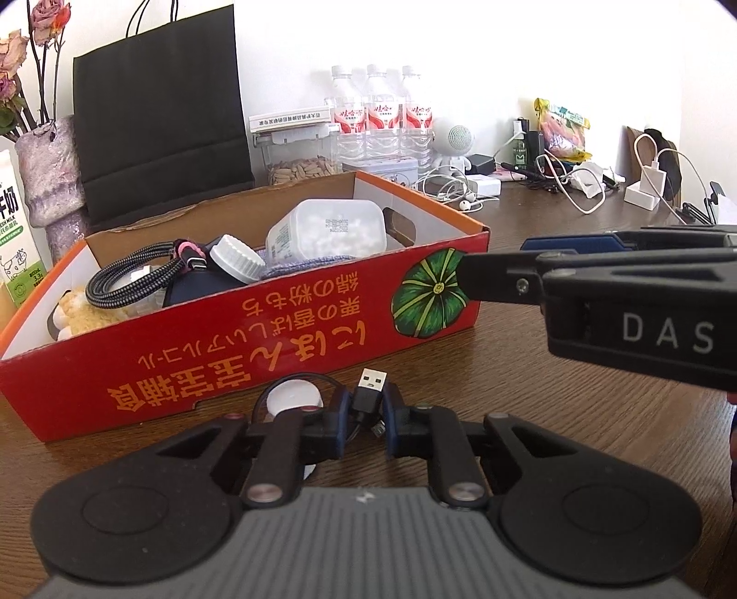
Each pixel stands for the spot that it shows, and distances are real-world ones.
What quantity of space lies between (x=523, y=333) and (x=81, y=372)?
0.273 metres

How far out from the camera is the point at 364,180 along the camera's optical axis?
1.147 feet

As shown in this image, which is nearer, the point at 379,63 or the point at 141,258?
the point at 141,258

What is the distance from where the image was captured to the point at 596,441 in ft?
0.461

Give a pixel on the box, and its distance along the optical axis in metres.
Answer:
(258, 350), 0.171 metres

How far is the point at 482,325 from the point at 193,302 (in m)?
0.184

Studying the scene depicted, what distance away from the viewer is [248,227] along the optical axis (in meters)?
0.351

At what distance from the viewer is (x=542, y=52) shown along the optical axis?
55.9cm

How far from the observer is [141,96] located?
317 mm

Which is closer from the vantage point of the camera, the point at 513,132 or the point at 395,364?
the point at 395,364

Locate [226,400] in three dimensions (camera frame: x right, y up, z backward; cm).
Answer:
(-8.1, -5.3, -18.3)

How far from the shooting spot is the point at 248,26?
39.0cm

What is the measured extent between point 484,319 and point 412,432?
16.3cm

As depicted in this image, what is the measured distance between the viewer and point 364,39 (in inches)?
18.18

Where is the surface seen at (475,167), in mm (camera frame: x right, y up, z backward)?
(208, 267, -598)

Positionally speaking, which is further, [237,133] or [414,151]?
[414,151]

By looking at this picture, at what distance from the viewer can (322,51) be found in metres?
0.454

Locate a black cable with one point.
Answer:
(369, 392)

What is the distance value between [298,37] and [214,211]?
0.360m
